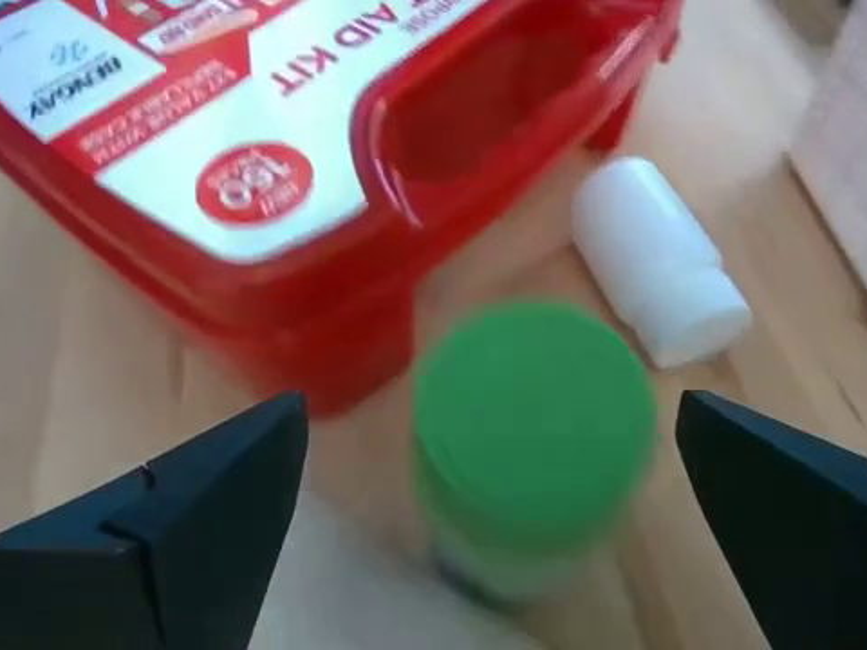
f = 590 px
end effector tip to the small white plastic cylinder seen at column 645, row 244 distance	116 millimeters
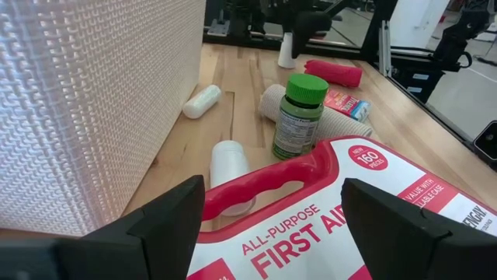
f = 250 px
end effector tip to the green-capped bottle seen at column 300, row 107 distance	227 millimeters
